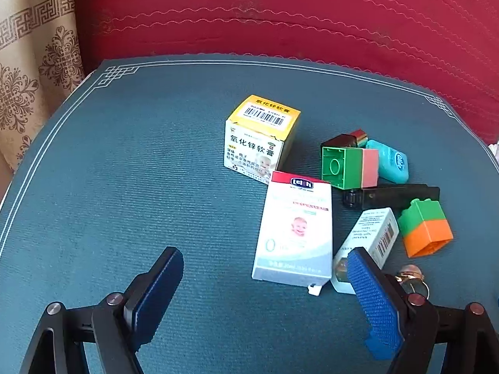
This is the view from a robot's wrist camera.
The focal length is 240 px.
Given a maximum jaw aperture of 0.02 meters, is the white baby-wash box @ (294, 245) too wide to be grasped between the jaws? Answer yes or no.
Yes

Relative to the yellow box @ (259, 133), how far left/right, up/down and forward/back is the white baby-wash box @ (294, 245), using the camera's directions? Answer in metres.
0.021 meters right, 0.071 meters down, 0.023 meters back

